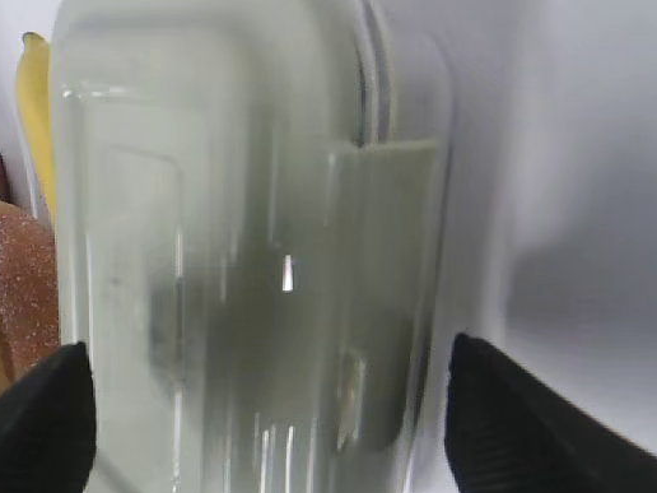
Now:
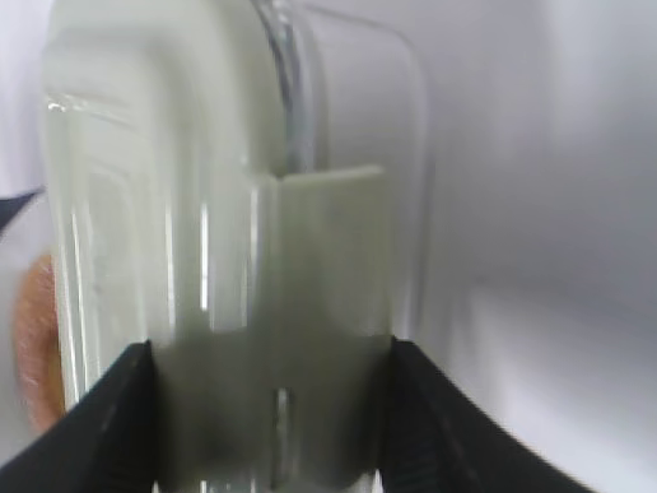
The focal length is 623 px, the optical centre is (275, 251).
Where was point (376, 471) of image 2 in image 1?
on the gripper
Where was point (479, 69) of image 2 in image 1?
[418, 3]
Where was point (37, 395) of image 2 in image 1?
out of view
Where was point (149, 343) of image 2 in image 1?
moved
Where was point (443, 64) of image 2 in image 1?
[386, 0]
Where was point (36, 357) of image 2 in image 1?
out of view
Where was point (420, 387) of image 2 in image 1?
on the gripper
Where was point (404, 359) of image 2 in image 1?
on the gripper
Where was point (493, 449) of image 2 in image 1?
on the gripper
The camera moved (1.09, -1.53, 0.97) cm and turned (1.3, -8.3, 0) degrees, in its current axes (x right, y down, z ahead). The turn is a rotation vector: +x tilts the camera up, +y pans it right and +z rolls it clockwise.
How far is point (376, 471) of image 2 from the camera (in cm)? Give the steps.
Match in image 1: it moves with the camera, so can't triangulate
Depth ≈ 11.1 cm
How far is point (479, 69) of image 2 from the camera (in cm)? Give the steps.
Match in image 1: (418, 3)
Lens distortion: small
With the camera's turn undone = (418, 3) rotated by (-1.3, 8.3, 0) degrees = (515, 8)
Shift in y = 8 - 69 = -61 px
Pixels from centre = 8 - 251 = -243 px
Depth = (focal length · move down - pixels from centre · move ahead) / shift = (623 · (-1.53) - (-243) · 0.97) / (-61) = (-953.19 - (-235.71)) / (-61) = -717.48 / (-61) = 11.8 cm
